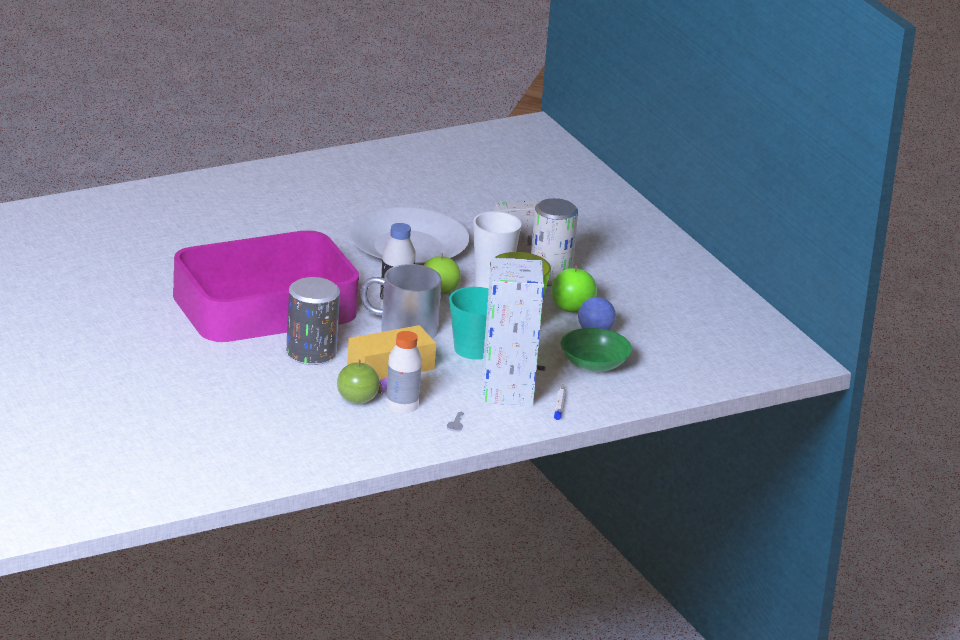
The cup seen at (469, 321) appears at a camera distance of 492 centimeters.
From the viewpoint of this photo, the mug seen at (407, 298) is 495 centimeters away.
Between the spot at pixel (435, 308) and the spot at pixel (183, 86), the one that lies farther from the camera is the spot at pixel (183, 86).
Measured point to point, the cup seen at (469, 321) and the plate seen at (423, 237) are 39 centimeters apart.
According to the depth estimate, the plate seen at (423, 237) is 528 centimeters from the camera.
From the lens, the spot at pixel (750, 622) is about 540 centimeters away.
